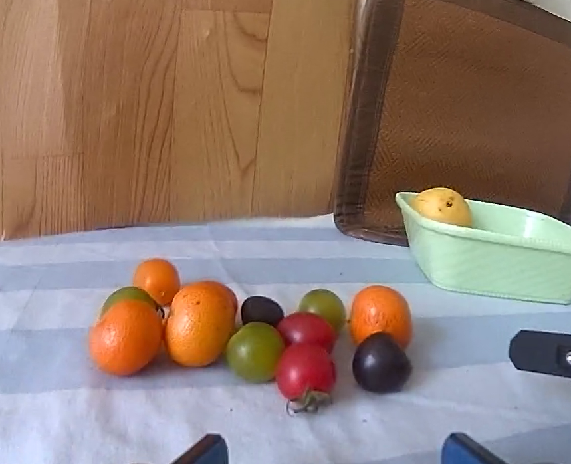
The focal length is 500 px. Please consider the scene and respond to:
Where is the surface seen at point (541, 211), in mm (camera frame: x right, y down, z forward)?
(360, -42, 642)

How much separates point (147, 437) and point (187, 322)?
0.195 feet

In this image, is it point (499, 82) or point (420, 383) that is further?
point (499, 82)

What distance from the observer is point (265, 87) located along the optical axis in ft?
1.657

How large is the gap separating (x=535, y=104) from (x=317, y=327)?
50.2 cm

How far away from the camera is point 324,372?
217 millimetres

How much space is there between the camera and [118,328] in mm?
221

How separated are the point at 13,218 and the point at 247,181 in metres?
0.253

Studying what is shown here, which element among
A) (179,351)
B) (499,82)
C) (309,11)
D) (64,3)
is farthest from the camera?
(499,82)

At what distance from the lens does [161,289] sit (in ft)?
0.991

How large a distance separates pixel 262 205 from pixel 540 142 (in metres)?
0.381

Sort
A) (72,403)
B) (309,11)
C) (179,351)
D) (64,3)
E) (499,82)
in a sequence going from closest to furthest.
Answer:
(72,403) → (179,351) → (64,3) → (309,11) → (499,82)

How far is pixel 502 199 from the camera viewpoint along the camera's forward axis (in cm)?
61.3

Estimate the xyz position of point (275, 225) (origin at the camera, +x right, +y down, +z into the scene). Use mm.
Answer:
(-11, -7, 539)

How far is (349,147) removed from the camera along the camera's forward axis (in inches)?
21.26

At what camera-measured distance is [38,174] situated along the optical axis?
1.517 ft

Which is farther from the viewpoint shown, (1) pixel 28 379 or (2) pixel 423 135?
(2) pixel 423 135

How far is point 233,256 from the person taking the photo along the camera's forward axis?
0.416 m

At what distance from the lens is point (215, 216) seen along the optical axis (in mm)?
536

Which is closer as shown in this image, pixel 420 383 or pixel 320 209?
pixel 420 383

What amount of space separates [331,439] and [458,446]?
93 mm

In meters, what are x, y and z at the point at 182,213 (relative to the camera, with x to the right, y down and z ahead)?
(-0.110, -0.022, 0.524)

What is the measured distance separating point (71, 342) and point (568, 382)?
293 millimetres
